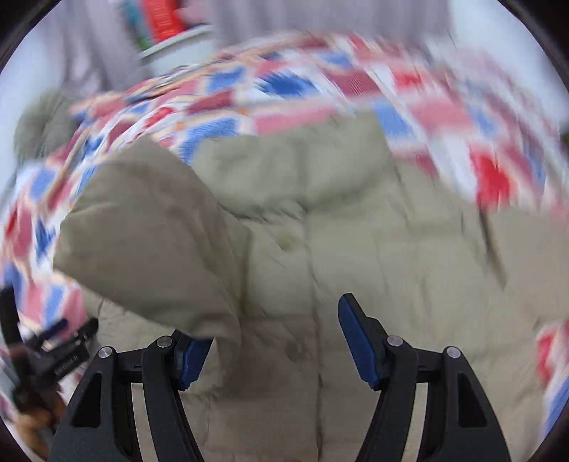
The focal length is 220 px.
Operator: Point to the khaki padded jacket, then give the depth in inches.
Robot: column 355, row 248, 7.6 inches
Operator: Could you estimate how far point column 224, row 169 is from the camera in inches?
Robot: Approximately 8.8 inches
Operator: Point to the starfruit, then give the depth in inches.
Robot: Starfruit not found
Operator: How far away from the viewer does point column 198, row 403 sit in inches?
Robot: Approximately 5.5 inches
